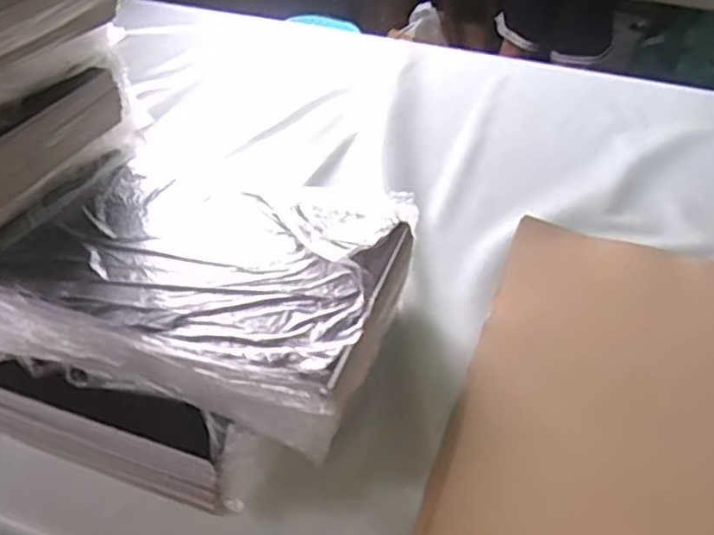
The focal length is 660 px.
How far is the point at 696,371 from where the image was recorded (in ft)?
2.441

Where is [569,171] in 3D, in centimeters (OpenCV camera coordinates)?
(33.5, -15.2, 103.5)

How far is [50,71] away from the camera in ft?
2.199

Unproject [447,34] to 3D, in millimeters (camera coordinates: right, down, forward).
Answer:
(337, -866, 2433)

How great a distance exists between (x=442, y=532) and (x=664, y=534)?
0.961 ft

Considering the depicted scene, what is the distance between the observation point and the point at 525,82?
1.230 meters

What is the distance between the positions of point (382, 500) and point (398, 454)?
5.0cm

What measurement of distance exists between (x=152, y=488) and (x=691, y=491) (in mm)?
583

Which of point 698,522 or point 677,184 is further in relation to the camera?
point 677,184

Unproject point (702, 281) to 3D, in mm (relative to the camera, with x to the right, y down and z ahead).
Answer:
(421, 17, 802)

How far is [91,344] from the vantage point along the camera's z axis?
1.949 feet

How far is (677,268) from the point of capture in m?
0.815

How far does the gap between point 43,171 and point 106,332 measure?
19.5 centimetres

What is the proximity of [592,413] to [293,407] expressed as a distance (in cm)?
40.3

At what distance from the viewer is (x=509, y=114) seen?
1.112 m

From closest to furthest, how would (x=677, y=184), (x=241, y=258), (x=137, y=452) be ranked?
(x=137, y=452), (x=241, y=258), (x=677, y=184)

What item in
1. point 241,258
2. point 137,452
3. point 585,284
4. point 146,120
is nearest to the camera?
point 137,452

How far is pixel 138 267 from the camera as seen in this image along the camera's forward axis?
2.180 feet

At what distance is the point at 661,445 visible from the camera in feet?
2.482

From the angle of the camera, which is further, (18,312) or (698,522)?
(698,522)

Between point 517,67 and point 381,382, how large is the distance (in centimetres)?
86.3

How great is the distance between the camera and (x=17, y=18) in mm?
572

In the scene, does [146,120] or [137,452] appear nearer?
[137,452]
